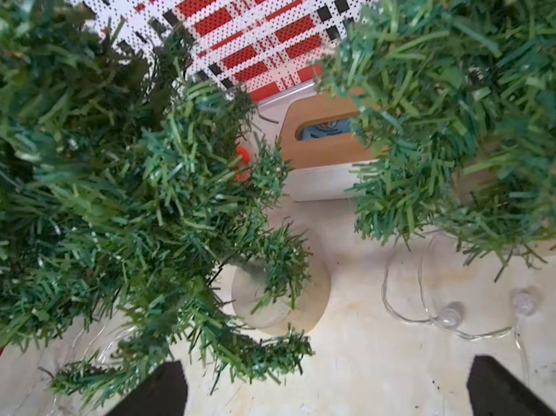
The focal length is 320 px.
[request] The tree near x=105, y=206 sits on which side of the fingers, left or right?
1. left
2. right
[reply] 1. left
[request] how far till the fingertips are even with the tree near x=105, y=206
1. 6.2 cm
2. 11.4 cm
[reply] 1. 6.2 cm
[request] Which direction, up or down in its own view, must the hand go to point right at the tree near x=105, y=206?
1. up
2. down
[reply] 1. up
